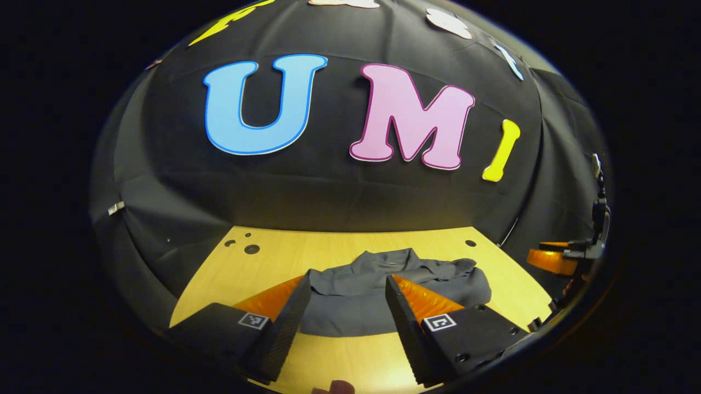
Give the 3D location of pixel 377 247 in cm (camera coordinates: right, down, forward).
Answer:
(9.5, 17.4, 56.2)

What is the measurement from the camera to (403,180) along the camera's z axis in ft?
1.634

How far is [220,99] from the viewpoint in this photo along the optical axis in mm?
266

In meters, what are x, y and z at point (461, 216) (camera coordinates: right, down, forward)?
(0.487, 0.071, 0.647)

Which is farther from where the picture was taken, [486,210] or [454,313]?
[486,210]

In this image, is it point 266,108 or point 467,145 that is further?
point 467,145

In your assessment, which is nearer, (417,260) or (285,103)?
(285,103)

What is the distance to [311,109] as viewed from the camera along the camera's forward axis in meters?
0.347

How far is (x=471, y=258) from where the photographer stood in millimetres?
508

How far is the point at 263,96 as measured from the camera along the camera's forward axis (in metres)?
0.300

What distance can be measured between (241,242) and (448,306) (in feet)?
2.050

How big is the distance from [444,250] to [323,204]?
470 mm

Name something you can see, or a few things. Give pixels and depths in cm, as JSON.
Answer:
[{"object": "grey collared shirt", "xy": [361, 290], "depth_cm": 39.9}, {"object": "wooden table", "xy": [230, 273], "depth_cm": 37.6}]

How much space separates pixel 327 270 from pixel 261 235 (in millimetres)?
288

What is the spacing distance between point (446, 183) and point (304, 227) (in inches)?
20.27

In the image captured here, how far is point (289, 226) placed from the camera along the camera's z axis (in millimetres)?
582

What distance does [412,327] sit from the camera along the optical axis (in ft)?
0.225

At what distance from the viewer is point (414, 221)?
2.039ft
